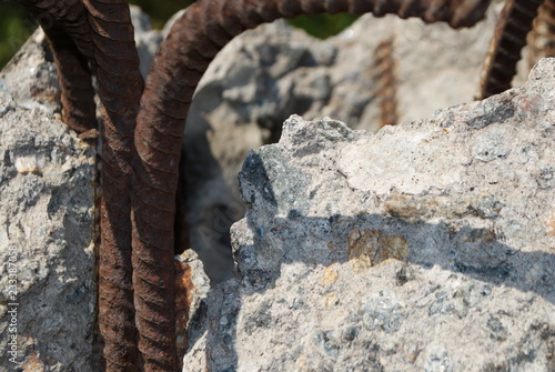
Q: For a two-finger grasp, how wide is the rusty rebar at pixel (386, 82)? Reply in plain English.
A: Edge to edge, the rusty rebar at pixel (386, 82) spans 0.7in.
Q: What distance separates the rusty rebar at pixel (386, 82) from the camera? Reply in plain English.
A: In camera coordinates, the rusty rebar at pixel (386, 82) has a depth of 36.1in.
